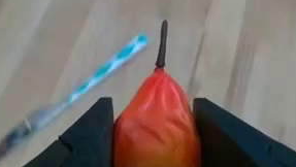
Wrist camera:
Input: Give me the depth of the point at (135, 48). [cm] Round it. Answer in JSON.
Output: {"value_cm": 39}
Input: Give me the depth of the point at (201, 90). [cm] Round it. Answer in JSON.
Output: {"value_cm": 40}
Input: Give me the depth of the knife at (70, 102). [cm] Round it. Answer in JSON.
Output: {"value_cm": 35}
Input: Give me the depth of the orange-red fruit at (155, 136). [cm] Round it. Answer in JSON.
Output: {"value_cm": 9}
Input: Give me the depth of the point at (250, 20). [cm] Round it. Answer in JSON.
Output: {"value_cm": 46}
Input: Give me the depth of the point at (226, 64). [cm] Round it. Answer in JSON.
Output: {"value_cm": 42}
